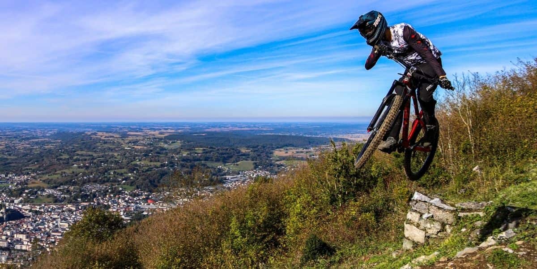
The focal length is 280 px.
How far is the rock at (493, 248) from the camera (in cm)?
512.1
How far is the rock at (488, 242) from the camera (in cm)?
551.2
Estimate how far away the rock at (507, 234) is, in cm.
536.7
